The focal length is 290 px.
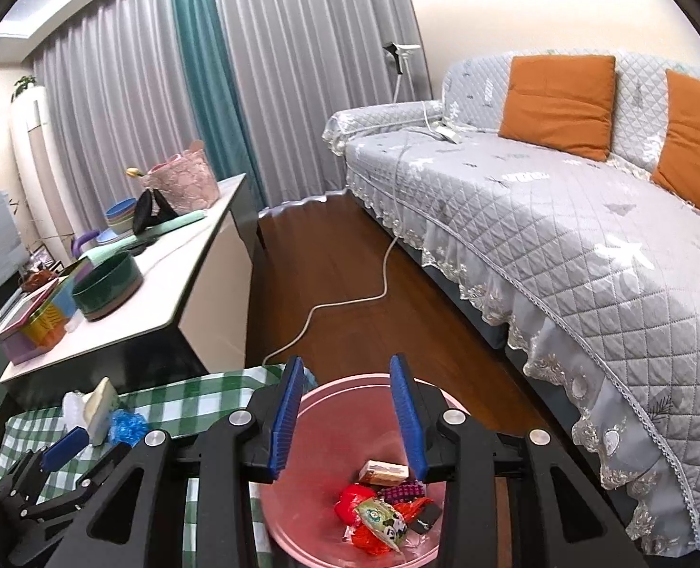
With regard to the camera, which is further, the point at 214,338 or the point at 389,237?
the point at 389,237

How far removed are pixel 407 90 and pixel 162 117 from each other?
173.6cm

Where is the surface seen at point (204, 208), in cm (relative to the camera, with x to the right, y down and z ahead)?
(-42.6, -22.4, 76.2)

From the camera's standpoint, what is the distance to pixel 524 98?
0.774 m

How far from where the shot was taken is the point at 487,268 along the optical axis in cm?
52.6

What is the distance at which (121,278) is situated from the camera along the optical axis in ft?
1.201

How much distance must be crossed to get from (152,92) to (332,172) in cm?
151.4

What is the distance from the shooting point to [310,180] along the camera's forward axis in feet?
6.679

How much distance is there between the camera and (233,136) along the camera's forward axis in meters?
1.689

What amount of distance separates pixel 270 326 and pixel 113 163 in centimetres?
191.0

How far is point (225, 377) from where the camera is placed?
0.346m

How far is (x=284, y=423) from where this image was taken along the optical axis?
8.0 centimetres

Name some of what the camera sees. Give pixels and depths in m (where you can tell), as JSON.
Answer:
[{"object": "pink bin", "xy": [327, 437], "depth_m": 0.366}, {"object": "red wrapper", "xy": [353, 499], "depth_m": 0.390}, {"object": "panda packet", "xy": [384, 523]}, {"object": "tissue pack", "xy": [384, 473], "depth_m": 0.403}]

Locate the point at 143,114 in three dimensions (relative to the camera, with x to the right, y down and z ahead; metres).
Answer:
(-1.443, -1.212, 1.417)

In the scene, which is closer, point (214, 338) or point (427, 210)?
point (214, 338)

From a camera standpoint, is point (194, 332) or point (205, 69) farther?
point (205, 69)

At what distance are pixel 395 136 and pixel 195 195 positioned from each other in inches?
36.77

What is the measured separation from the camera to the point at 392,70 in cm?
170.2
